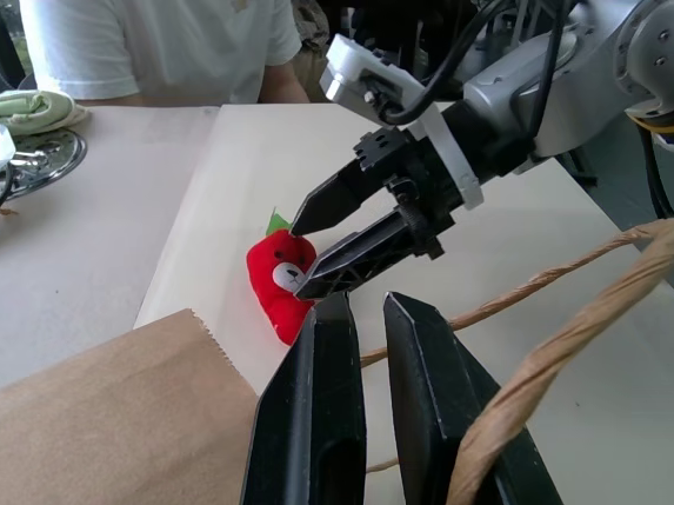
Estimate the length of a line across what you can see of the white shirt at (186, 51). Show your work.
Physical span: about 41.3 cm
Endpoints: (29, 51), (297, 51)
Span in pixels = 297 - 29 = 268 px
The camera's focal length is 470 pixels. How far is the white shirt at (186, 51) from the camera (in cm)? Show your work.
Depth = focal length * physical span / span in pixels = 470 * 41.3 / 268 = 72.4 cm
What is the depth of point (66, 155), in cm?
50.2
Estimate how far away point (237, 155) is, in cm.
50.5
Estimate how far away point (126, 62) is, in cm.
67.7
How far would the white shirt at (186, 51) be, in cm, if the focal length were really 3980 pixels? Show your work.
Depth = focal length * physical span / span in pixels = 3980 * 41.3 / 268 = 613.3 cm
